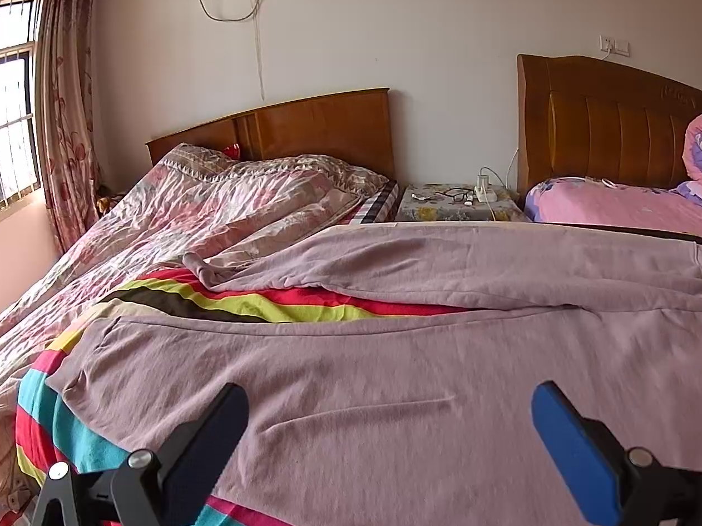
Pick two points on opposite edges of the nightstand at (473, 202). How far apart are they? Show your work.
Physical size ≈ 47.7 cm
Edge pixels: (400, 202), (514, 202)
Size in pixels = 514 − 400 = 114 px
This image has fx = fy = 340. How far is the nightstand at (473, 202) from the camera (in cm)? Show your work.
Depth = focal length × physical size ÷ size in pixels = 340 × 47.7 ÷ 114 = 142.3 cm
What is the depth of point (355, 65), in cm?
138.1
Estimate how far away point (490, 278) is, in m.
0.428
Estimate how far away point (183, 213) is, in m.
1.320
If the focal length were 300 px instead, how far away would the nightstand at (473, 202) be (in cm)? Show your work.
Depth = focal length × physical size ÷ size in pixels = 300 × 47.7 ÷ 114 = 125.5 cm
